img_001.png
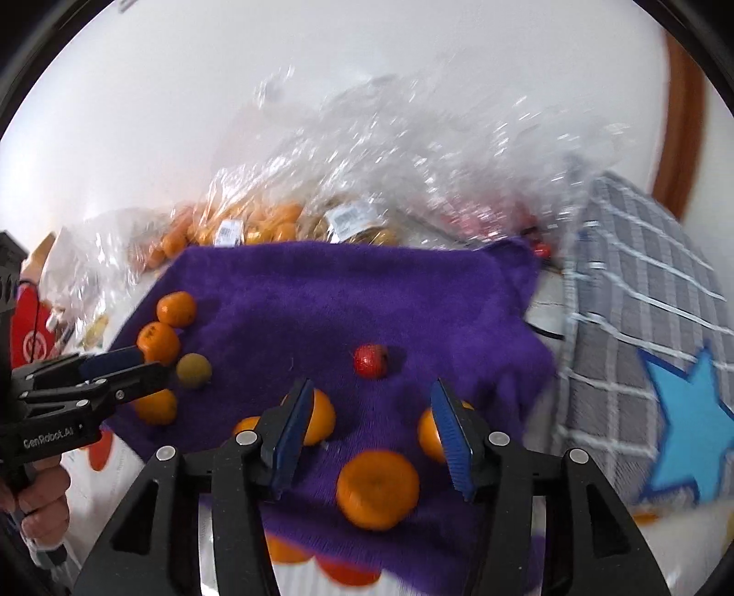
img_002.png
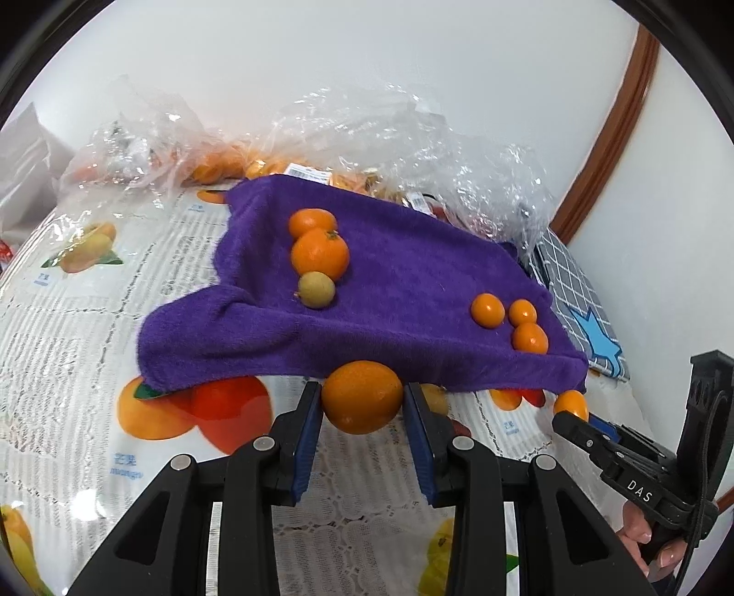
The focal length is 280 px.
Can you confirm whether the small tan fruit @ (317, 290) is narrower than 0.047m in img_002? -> Yes.
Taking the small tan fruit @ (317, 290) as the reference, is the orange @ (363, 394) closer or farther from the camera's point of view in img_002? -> Closer.
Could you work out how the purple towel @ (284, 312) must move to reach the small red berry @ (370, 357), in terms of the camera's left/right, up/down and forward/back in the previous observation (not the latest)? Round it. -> Right by 0.07m / down by 0.03m / back by 0.06m.
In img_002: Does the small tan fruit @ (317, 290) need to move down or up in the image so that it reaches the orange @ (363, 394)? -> Down.
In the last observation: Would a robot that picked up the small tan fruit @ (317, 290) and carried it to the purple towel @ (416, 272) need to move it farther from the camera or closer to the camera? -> Farther.
